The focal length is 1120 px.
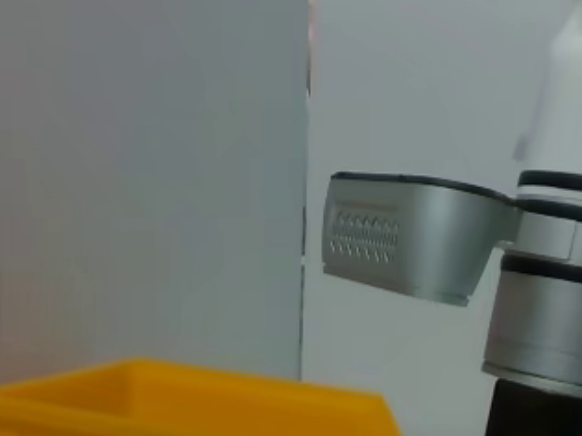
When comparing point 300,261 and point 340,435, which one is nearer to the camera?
point 340,435

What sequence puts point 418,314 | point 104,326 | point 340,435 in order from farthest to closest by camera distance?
1. point 418,314
2. point 104,326
3. point 340,435

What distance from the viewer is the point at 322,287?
99.5 centimetres

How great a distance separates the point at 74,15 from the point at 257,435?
27.8 centimetres

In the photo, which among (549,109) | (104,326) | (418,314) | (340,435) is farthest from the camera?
(418,314)

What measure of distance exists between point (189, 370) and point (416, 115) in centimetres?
36.1

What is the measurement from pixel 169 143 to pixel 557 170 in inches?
16.69

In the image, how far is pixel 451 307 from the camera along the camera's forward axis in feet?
3.121

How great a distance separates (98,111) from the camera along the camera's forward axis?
72.2cm

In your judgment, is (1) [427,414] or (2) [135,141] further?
(1) [427,414]

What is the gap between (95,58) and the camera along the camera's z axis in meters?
0.715

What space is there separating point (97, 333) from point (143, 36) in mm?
202

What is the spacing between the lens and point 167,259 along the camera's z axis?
31.57 inches

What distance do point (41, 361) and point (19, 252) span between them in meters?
0.071

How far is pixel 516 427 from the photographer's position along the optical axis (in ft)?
1.351

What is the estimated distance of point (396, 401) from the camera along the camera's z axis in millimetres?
974

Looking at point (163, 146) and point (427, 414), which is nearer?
point (163, 146)

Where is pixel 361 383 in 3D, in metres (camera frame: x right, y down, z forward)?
(0.062, 0.146, 0.986)

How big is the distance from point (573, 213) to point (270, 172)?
0.542 m

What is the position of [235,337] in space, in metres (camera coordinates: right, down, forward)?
(-0.044, 0.096, 0.899)

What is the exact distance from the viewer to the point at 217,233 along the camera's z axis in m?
0.863

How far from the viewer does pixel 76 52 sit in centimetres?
69.9

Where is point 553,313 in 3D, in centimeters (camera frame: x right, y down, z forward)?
(9.4, 3.4, 40.6)
